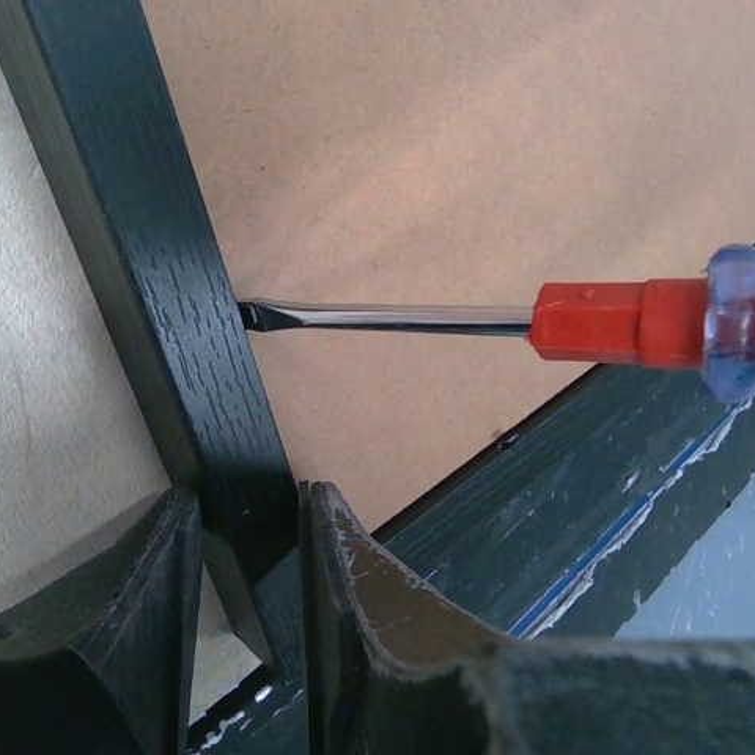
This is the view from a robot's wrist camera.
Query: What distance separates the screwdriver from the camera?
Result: 81 mm.
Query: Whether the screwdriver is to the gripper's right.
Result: Yep.
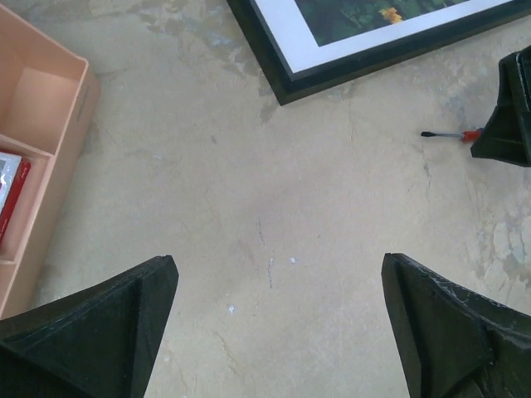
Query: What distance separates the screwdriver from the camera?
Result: 414 mm.
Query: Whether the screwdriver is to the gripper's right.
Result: Yep.
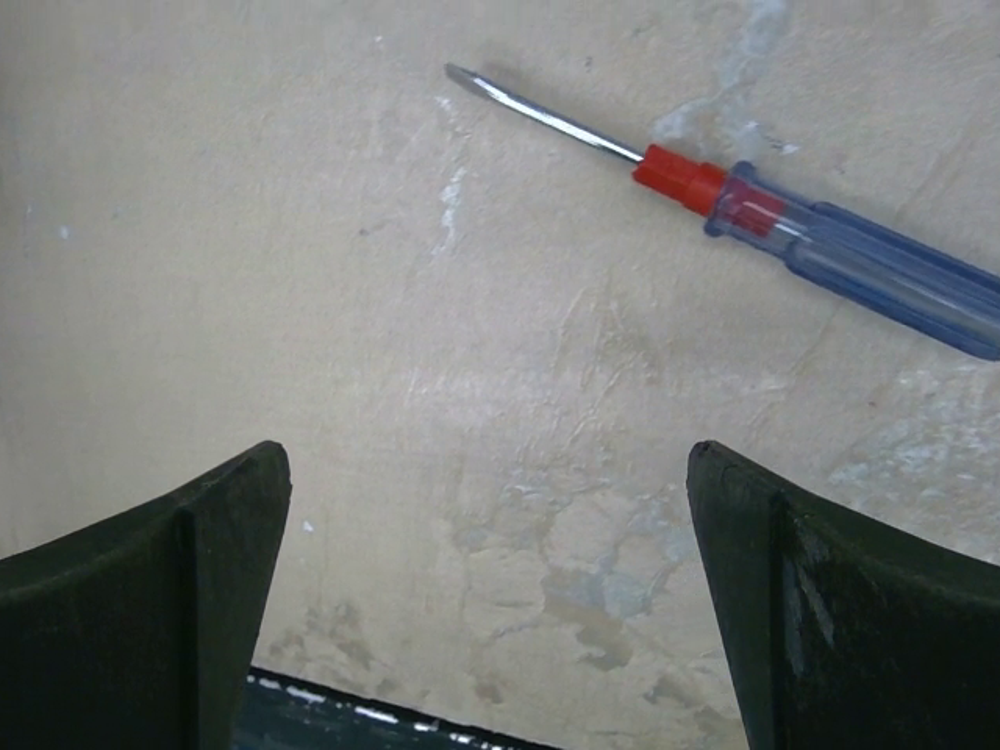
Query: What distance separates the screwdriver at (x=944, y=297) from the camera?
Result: 159 mm.
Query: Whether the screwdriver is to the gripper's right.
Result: Yep.
